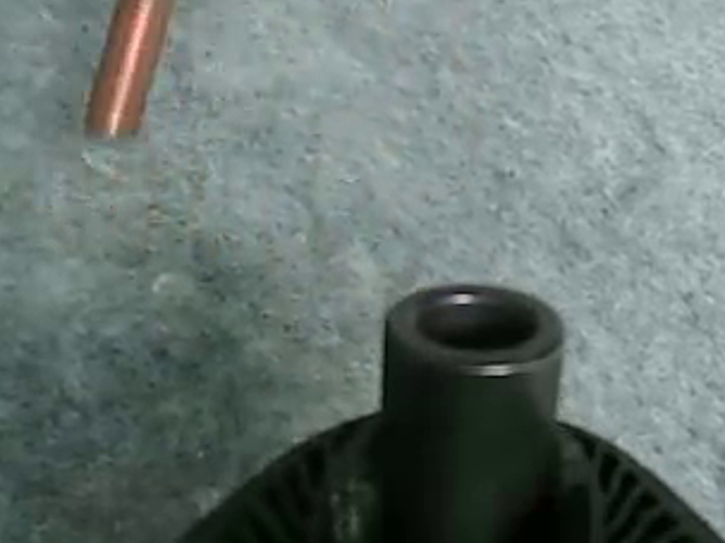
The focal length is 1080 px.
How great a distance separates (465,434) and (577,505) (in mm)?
15

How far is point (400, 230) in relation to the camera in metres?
0.259

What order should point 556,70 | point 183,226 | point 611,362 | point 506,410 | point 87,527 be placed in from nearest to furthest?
point 506,410 → point 87,527 → point 183,226 → point 611,362 → point 556,70

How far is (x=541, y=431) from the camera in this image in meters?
0.113

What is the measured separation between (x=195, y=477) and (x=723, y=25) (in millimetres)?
265

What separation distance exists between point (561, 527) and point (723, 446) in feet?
0.515

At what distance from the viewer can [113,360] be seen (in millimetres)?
213

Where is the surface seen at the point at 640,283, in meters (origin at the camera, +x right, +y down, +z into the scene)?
(0.073, 0.003, 0.280)

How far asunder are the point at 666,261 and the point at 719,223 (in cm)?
3.0

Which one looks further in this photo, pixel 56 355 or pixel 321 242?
pixel 321 242

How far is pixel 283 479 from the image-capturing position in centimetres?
11.3

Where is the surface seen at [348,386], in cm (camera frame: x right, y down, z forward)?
(-0.3, 2.4, 22.8)

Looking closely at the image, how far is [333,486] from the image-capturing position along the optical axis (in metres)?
0.113

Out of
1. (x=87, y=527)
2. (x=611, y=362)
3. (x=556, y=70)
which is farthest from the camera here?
(x=556, y=70)

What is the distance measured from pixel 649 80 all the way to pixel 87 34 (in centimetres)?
17.3

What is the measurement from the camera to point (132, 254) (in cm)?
22.8

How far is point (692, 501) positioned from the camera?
0.801ft

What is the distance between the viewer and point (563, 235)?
27.9cm

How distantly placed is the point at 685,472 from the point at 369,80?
0.129 meters

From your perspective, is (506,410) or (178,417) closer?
(506,410)

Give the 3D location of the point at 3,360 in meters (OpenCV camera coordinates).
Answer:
(-0.063, 0.016, 0.206)

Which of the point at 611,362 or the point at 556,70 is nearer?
the point at 611,362

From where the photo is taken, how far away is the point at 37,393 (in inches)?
8.05
